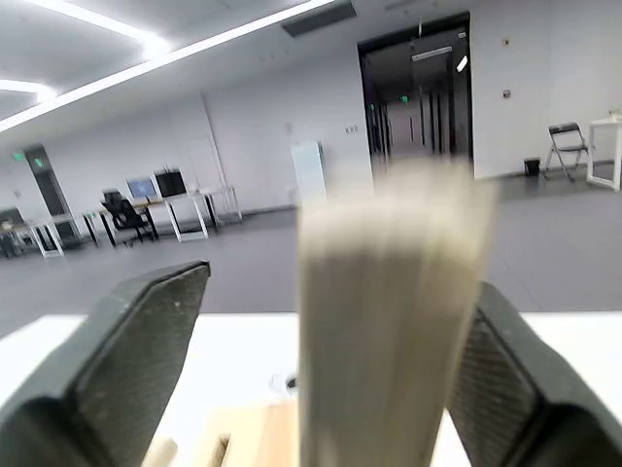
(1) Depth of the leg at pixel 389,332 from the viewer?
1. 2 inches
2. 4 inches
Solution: 1.
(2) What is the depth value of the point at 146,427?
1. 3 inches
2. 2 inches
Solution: 1.
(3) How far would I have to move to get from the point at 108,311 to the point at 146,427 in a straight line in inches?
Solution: 1 inch.
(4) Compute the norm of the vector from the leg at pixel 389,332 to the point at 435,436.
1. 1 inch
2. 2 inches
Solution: 1.
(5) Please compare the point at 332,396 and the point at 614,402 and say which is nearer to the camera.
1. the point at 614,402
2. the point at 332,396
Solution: 2.
